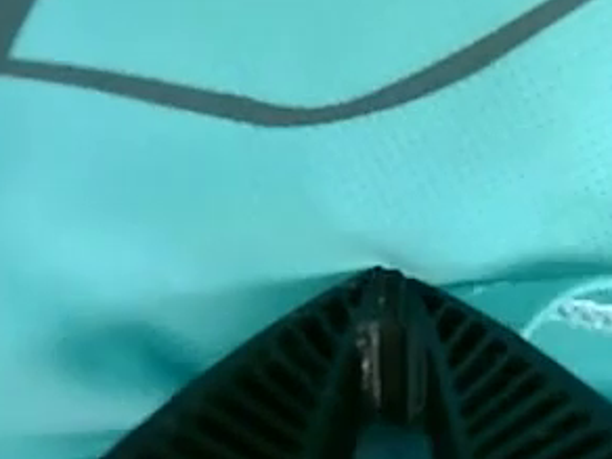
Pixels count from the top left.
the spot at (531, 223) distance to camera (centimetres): 12
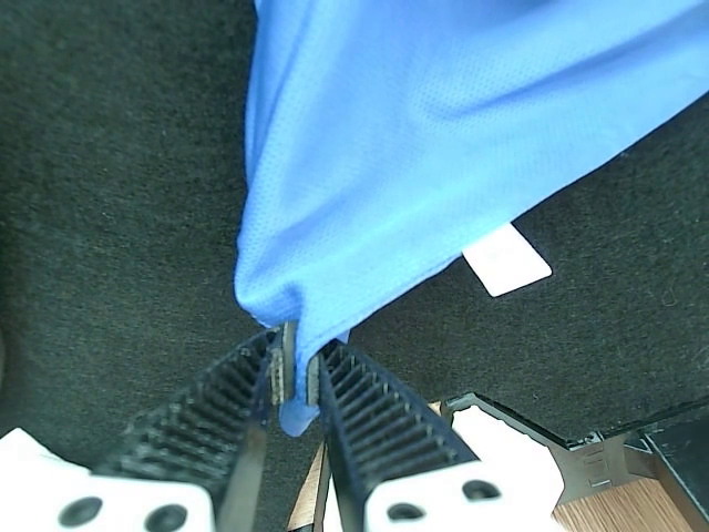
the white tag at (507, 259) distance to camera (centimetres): 19
